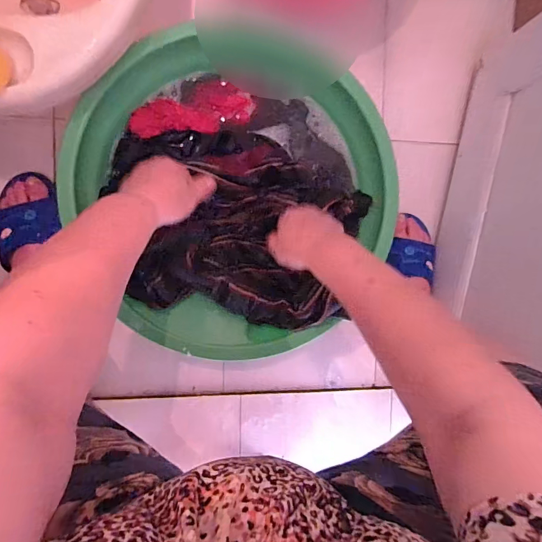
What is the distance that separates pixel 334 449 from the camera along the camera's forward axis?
2.580 ft

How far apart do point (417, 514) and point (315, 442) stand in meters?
0.452

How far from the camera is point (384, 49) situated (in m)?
0.751

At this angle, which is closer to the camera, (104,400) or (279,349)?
(279,349)

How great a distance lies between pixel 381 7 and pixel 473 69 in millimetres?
213

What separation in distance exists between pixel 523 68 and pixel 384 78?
0.773 feet

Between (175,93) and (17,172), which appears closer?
(175,93)

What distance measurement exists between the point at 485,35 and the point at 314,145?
432 millimetres

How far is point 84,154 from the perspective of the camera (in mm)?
548

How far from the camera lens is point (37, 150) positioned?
683 millimetres

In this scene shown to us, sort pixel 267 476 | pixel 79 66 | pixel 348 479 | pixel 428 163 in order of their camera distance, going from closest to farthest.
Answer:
pixel 267 476, pixel 348 479, pixel 79 66, pixel 428 163

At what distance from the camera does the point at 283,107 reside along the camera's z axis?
61.7 centimetres

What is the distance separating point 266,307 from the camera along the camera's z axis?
22.64 inches

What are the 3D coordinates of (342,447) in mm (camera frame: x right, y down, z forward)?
(147, 360, 788)

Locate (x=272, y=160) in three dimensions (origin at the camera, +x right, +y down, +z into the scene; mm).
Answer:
(2, -172, 602)

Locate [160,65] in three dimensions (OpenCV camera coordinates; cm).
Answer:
(-16.5, -30.7, 57.7)

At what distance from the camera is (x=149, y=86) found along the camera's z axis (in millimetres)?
586

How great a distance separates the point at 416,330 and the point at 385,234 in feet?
0.945

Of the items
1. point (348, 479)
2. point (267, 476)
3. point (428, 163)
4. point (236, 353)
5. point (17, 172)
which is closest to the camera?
point (267, 476)

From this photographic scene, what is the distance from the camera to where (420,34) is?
0.741 meters

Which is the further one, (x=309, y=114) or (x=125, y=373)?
(x=125, y=373)

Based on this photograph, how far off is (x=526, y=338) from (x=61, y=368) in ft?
2.044

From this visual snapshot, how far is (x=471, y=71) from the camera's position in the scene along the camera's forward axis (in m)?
0.746
